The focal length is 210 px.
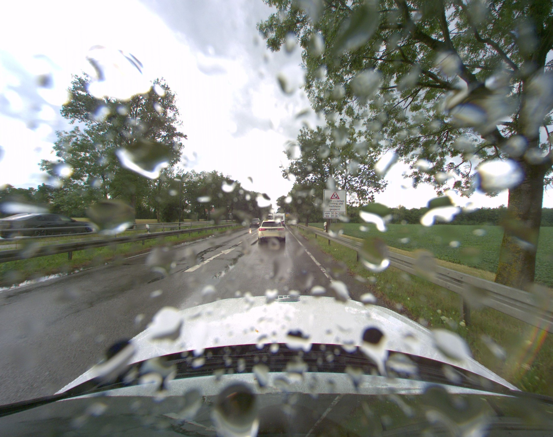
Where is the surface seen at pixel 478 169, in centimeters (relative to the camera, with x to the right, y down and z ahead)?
(1015, -244, 1061)

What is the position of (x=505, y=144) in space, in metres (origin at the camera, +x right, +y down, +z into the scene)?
(5.79, -1.85, 5.33)

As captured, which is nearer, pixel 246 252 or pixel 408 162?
pixel 246 252

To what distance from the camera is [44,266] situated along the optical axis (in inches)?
257

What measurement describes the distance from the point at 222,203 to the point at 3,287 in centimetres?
4392

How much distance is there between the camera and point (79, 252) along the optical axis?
29.5 feet

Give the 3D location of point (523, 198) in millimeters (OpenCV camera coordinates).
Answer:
(5850, -443, 4977)

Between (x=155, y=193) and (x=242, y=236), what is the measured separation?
3022 cm

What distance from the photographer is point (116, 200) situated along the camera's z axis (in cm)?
3034

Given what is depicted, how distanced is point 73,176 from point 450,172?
34.8 m

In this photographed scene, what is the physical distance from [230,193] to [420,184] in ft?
155

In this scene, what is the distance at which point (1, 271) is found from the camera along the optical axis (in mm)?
5693

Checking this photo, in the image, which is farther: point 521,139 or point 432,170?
point 432,170

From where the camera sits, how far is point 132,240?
33.3ft

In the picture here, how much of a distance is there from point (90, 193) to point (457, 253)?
3742cm

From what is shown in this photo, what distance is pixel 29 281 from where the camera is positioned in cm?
535

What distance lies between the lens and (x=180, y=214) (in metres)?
51.2

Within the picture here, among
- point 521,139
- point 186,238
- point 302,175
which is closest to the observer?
point 521,139

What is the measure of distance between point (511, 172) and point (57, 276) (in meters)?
12.2

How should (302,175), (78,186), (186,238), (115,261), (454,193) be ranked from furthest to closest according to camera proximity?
(78,186) > (302,175) > (186,238) > (454,193) > (115,261)

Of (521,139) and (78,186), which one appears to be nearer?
(521,139)

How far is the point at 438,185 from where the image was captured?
1083 centimetres

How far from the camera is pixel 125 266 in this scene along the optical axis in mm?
6796
